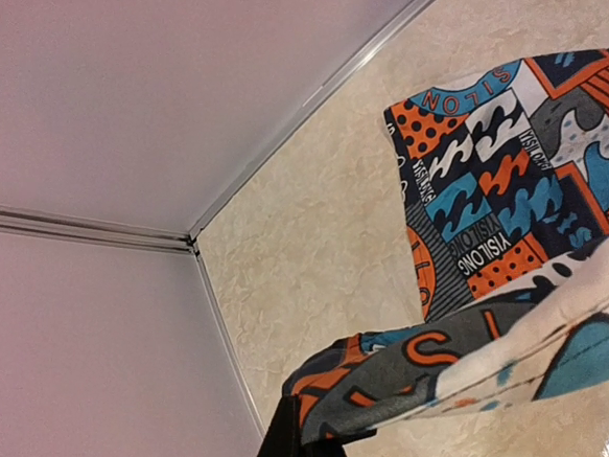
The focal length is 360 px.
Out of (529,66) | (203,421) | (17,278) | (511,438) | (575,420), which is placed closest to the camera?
(575,420)

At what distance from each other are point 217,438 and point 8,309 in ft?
1.21

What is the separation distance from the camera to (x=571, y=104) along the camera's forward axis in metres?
0.27

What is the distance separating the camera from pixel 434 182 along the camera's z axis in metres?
0.38

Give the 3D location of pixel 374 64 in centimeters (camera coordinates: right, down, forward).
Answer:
(9.8, -22.7, 45.2)

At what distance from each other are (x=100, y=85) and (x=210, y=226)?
32.7 centimetres

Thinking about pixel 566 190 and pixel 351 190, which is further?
pixel 351 190

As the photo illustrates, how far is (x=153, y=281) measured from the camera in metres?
0.60

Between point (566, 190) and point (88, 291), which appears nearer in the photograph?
point (566, 190)

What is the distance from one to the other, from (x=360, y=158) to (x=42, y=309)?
499 millimetres

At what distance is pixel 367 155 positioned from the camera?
443 millimetres

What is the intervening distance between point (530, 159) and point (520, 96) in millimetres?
73

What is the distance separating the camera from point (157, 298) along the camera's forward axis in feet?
1.91

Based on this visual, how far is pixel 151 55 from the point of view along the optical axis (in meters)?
0.36

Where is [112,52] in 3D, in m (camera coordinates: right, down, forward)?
(-0.221, -0.202, 0.334)

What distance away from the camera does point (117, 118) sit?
0.41 m

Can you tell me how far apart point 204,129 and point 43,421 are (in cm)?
46.4

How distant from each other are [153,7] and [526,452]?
2.039ft

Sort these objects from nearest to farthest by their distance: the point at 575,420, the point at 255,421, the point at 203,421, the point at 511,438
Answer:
the point at 575,420 < the point at 511,438 < the point at 203,421 < the point at 255,421

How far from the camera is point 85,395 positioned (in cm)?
38.1

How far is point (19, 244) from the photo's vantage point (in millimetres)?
433

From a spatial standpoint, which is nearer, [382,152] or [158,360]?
[382,152]

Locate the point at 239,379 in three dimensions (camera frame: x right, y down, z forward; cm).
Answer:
(-10.9, 25.4, 55.7)
